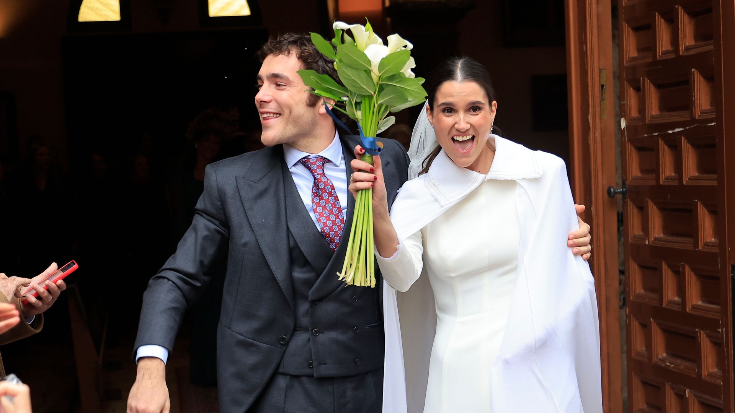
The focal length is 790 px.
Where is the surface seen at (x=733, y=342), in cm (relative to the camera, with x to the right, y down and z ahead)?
(132, 49, 285)

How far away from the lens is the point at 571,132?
360cm

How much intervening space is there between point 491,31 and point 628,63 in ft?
11.5

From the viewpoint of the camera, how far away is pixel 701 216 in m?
3.01

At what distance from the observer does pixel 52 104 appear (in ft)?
25.7

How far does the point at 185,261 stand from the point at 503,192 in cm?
91

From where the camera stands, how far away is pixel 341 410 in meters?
2.25

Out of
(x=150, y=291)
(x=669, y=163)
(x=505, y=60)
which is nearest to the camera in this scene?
(x=150, y=291)

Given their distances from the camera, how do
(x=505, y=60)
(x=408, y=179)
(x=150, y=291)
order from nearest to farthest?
(x=150, y=291)
(x=408, y=179)
(x=505, y=60)

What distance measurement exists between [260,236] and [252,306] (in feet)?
0.66

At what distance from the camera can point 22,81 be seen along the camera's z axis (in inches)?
305

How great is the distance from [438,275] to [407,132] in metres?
3.42

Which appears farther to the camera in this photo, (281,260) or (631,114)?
(631,114)

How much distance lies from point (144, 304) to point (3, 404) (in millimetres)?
947

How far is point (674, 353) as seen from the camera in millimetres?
3268

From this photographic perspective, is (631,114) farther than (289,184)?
Yes

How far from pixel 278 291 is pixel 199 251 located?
25 centimetres

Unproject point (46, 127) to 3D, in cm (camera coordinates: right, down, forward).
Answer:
(-318, -79, 782)

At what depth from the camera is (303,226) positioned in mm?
2256

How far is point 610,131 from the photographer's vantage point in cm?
351

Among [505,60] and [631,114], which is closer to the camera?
[631,114]

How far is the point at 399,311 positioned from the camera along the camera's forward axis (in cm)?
243

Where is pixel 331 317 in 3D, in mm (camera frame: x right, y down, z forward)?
(-102, 318, 2258)
